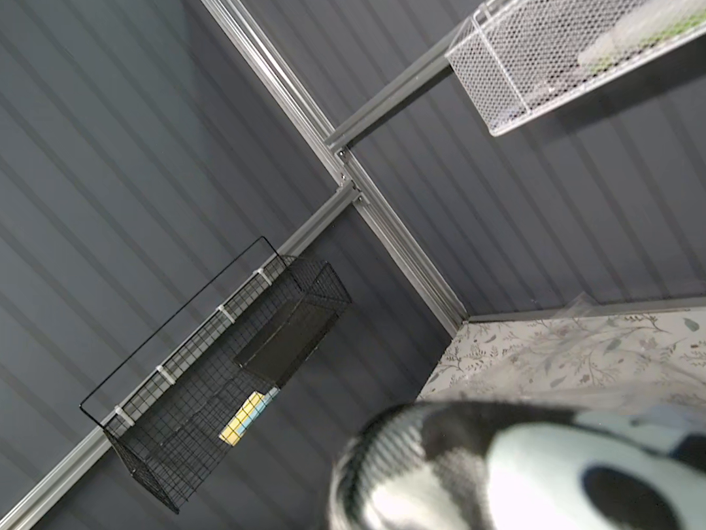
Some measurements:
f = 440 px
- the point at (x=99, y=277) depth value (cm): 67.6
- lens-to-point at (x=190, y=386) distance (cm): 71.1
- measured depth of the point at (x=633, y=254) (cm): 62.9
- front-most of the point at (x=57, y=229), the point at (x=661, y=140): point at (x=661, y=140)
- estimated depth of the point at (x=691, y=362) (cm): 52.1
